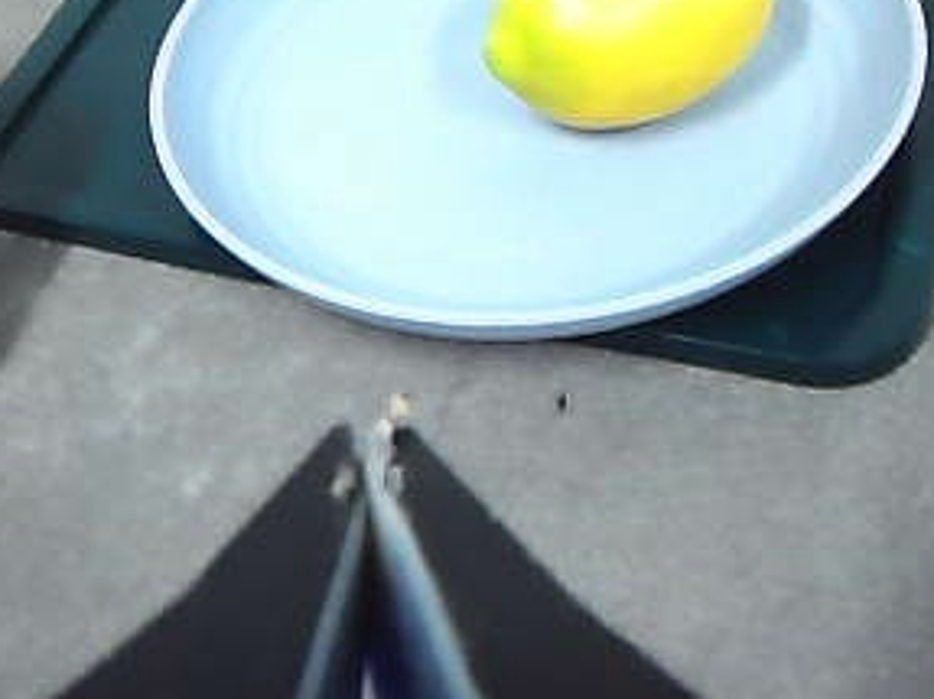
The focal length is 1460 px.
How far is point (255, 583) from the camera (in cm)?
9.7
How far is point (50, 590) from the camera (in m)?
0.325
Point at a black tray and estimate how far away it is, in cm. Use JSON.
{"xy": [53, 160], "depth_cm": 42.1}
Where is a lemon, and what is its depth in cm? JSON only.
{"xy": [629, 8], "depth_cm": 34.9}
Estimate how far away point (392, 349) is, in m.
0.359
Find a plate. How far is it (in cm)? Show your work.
Position in the image: (333, 128)
Opposite edges: (151, 87), (919, 87)
Size in pixels = 919 - 151 = 768 px
Real size ≈ 19.2 cm
Depth = focal length × real size / size in pixels = 1460 × 19.2 / 768 = 36.5 cm
